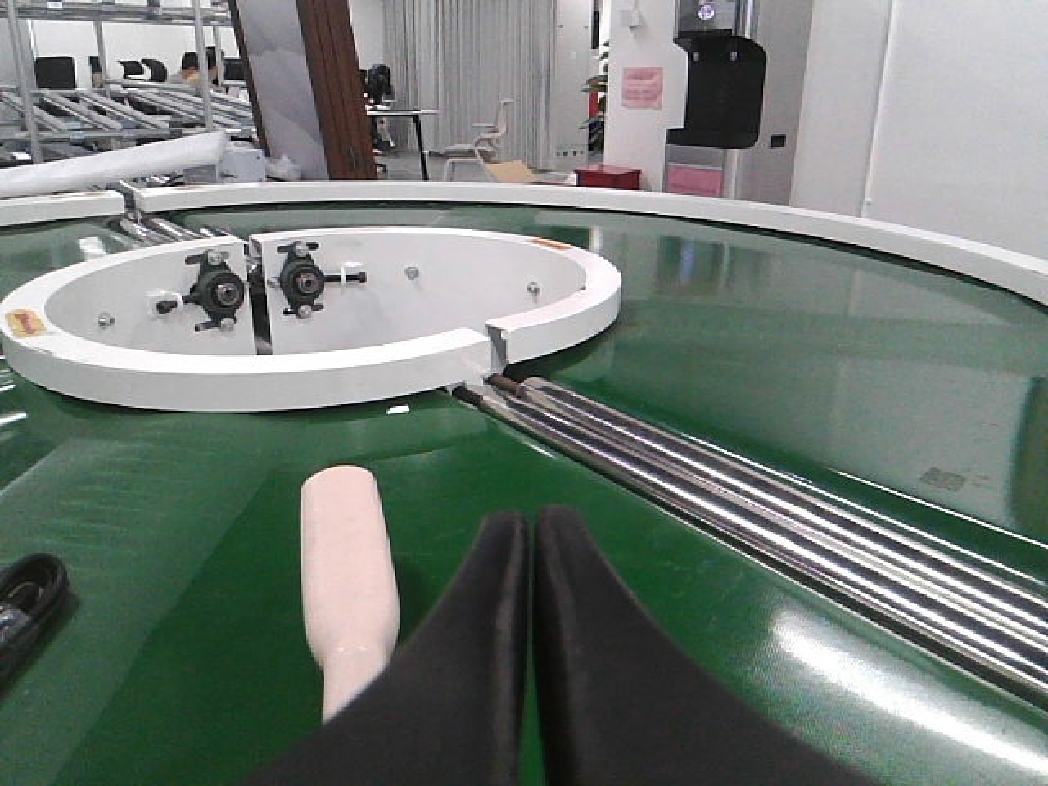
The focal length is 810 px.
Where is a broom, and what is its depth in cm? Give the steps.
Location: (349, 573)
Edges: (301, 598), (395, 583)
Size in the image = sqrt((395 - 301)^2 + (598 - 583)^2) = 95 px
Physical size: about 3.8 cm
Depth = focal length * physical size / size in the image = 810 * 3.8 / 95 = 32.4 cm
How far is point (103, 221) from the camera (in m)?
1.425
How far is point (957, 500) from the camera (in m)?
0.515
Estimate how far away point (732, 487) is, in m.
0.527
